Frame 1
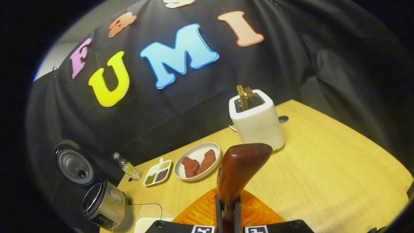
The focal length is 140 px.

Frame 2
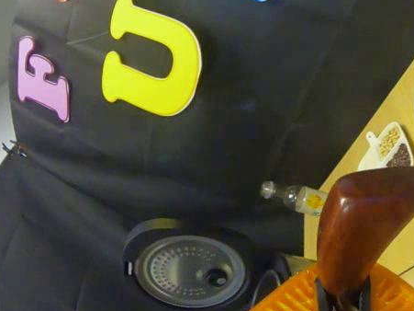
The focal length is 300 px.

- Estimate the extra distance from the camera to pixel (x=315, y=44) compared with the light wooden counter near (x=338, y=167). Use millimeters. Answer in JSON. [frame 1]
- {"result_mm": 285}
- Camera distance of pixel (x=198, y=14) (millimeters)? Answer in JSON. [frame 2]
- {"result_mm": 647}
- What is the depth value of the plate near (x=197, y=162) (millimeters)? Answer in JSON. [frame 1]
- {"result_mm": 484}
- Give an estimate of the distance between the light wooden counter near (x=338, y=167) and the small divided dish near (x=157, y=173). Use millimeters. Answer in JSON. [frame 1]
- {"result_mm": 679}
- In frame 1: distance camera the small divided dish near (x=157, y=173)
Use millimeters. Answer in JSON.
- {"result_mm": 560}
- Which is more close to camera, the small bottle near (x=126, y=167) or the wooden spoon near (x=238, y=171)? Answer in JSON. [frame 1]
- {"result": "wooden spoon"}
